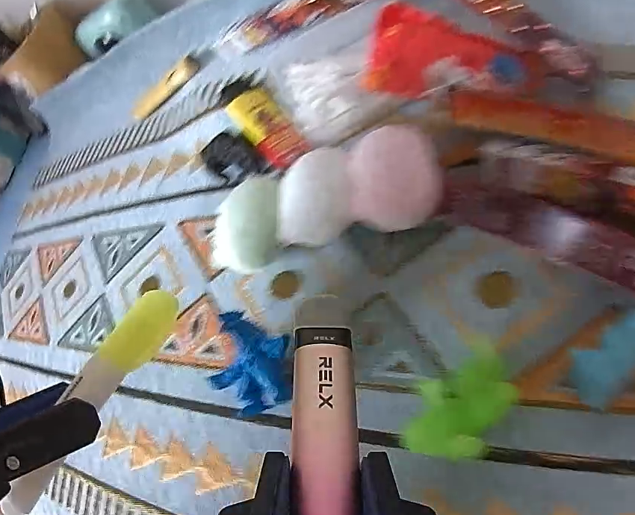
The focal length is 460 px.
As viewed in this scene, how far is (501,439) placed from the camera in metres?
0.148

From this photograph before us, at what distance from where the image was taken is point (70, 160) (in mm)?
413

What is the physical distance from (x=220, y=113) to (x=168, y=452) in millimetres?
208

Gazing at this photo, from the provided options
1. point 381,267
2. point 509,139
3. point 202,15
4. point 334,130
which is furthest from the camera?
point 202,15

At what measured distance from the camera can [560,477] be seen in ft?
0.433

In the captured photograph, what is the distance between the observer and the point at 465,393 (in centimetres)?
15.0

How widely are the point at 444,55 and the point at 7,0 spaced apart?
495 mm

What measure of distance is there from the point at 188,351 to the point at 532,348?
167mm

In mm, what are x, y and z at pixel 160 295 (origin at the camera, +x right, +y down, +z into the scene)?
(-64, 14, 181)

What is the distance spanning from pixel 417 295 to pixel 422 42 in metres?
0.115

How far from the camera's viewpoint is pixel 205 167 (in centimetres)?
26.5

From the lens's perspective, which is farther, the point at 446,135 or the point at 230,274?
the point at 230,274

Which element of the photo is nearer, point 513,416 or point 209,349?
point 513,416

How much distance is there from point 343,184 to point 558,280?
9.6 centimetres

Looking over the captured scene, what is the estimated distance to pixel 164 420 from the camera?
0.725 ft

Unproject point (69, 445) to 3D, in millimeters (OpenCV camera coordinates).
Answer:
(-91, 65, 140)

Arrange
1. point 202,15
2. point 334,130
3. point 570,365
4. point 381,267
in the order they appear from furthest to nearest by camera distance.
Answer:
point 202,15
point 334,130
point 381,267
point 570,365

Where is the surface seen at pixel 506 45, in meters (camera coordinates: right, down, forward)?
(0.090, -0.107, 0.196)

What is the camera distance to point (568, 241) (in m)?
0.147

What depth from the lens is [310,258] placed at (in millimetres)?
221

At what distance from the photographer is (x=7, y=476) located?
115 mm

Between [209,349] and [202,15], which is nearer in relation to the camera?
[209,349]

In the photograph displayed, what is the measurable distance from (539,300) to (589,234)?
3.5cm
